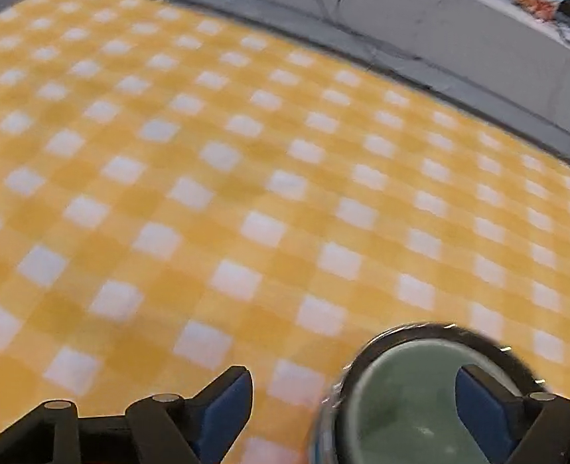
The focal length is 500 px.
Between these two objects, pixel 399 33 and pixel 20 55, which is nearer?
pixel 20 55

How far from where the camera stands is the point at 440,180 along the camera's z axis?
48.1cm

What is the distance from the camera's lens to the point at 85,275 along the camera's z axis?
31.7cm

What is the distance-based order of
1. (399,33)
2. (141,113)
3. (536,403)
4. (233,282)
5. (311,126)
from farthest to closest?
1. (399,33)
2. (311,126)
3. (141,113)
4. (233,282)
5. (536,403)

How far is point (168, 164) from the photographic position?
0.41 metres

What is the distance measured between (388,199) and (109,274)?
0.822 feet

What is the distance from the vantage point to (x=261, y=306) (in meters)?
0.33

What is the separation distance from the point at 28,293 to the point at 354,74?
1.488 ft

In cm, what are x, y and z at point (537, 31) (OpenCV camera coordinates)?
(84.3, -70.7, 145.1)

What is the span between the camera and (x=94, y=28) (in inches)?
21.15

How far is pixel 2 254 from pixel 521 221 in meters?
0.47

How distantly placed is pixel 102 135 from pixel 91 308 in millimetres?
176

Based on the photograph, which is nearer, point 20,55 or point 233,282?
point 233,282

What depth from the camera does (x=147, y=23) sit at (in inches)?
22.44

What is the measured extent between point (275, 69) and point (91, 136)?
23.6cm

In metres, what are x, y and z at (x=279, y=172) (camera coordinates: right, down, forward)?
(-0.005, -0.052, 0.431)

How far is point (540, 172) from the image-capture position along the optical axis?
55.2 centimetres

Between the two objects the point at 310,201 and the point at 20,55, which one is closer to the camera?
the point at 310,201

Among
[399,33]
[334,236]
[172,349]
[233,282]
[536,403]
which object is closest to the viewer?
[536,403]

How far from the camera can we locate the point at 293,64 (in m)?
0.57

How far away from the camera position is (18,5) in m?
0.55

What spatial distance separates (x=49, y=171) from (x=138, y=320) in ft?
0.52

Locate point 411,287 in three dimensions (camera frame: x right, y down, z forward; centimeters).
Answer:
(9.7, 4.3, 37.5)
